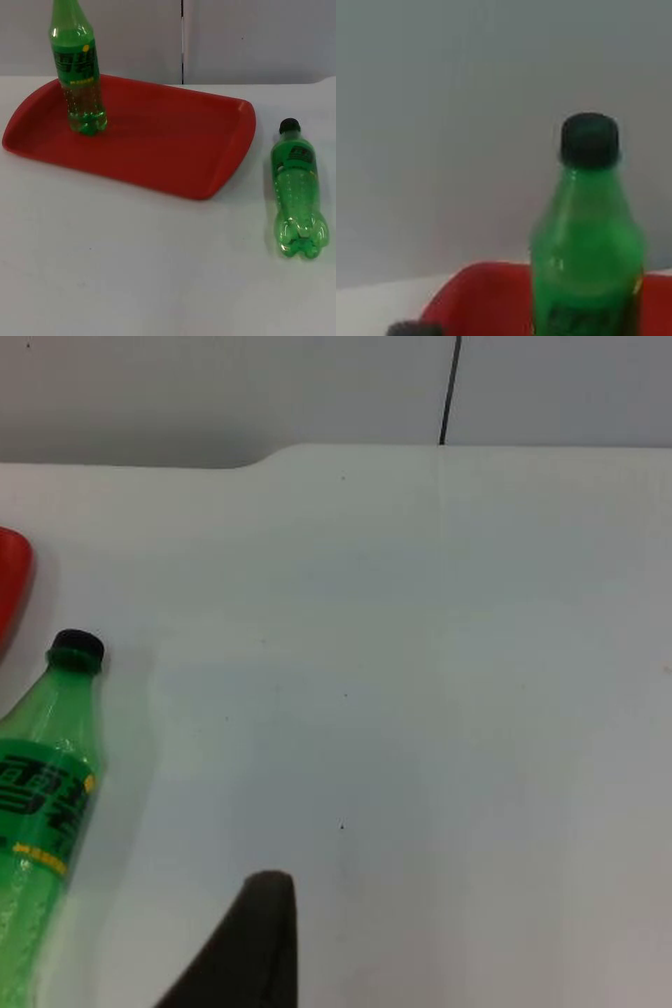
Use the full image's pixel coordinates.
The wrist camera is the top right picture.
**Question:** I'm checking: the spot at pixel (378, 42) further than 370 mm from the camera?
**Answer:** Yes.

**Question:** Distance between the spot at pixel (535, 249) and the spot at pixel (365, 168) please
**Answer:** 191 mm.

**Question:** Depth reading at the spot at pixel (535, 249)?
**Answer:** 551 mm.

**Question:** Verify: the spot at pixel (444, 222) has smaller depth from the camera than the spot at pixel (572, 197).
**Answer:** No.

